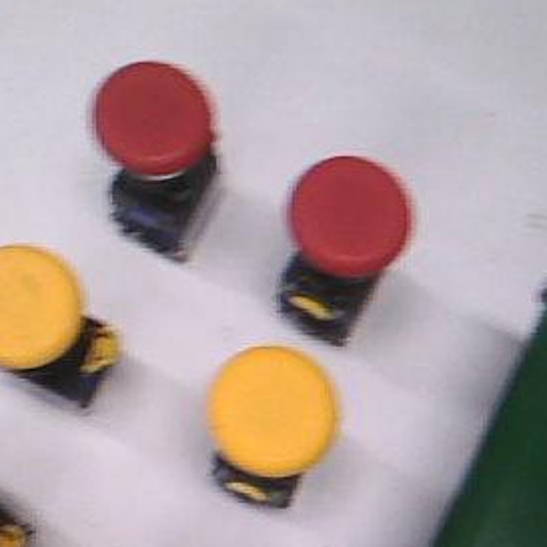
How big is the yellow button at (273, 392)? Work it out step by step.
Physical span: about 3.7 cm
Edge pixels: (273, 347), (273, 475)
Apparent span = 475 - 347 = 128 px
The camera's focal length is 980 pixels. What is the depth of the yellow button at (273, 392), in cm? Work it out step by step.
Distance = focal length * physical span / apparent span = 980 * 3.7 / 128 = 28.3 cm
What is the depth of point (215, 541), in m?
0.342
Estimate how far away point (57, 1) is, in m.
0.394
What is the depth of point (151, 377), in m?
0.357
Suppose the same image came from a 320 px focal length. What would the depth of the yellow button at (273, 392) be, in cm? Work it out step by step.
Distance = focal length * physical span / apparent span = 320 * 3.7 / 128 = 9.2 cm
